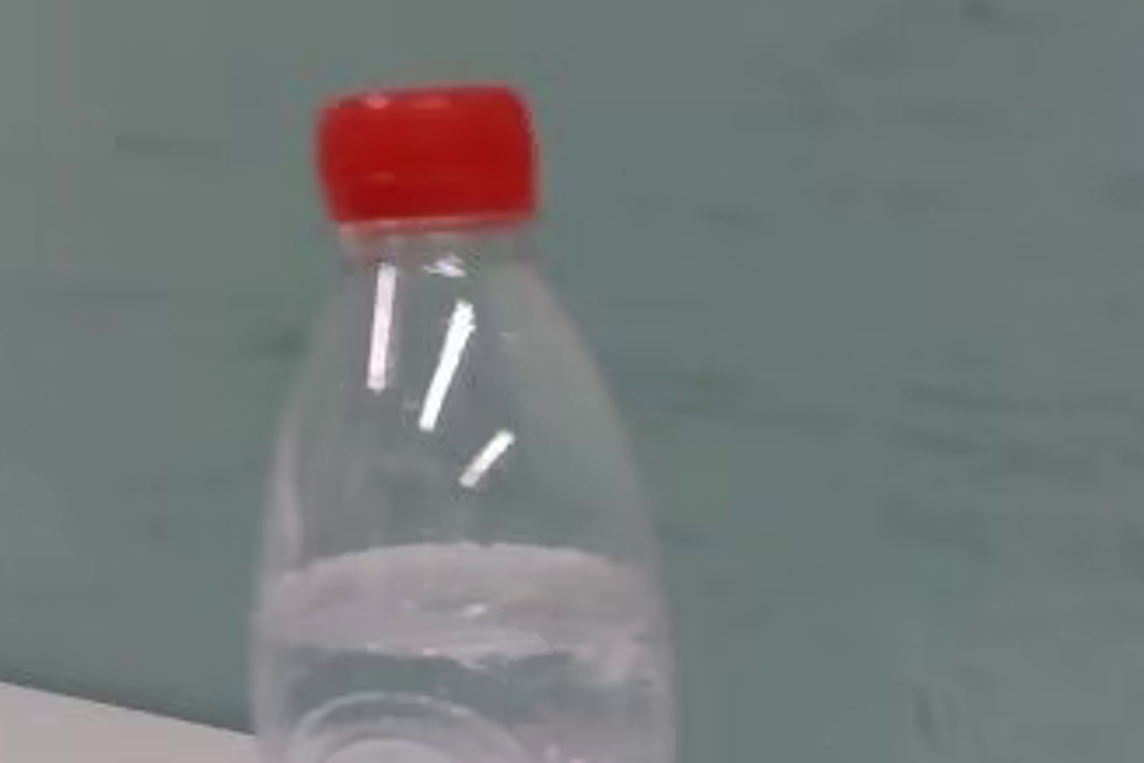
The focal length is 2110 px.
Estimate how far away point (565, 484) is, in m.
0.309
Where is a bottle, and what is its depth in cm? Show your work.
Pixel: (460, 708)
Endpoints: (253, 712), (673, 712)
Apparent size = 673 - 253 = 420 px
Actual size ~ 6.2 cm
Depth = focal length * actual size / apparent size = 2110 * 6.2 / 420 = 31.1 cm
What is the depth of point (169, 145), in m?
0.738
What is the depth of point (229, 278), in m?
0.734
